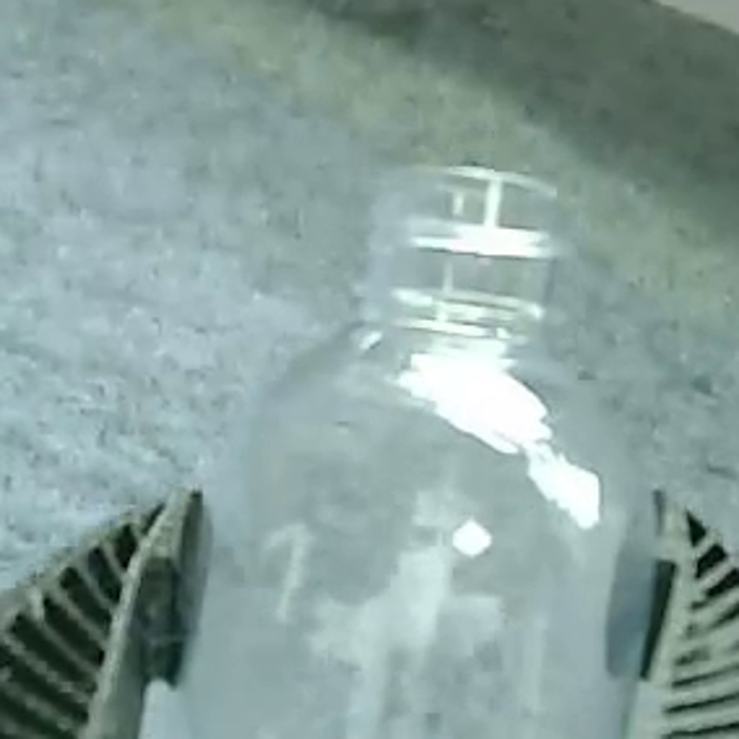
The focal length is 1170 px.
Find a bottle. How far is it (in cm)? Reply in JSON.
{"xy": [409, 680], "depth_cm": 10.2}
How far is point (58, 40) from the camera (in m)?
0.391
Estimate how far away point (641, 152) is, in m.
0.385
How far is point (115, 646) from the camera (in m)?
0.100
